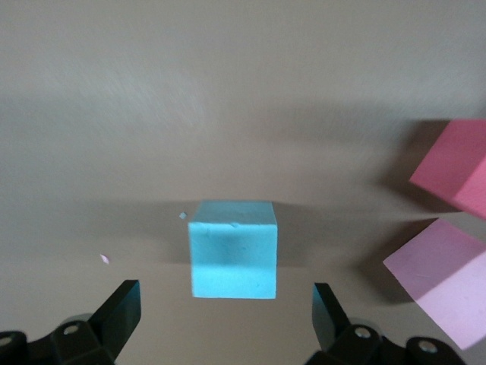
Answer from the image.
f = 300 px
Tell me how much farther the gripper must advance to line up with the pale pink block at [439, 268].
59mm
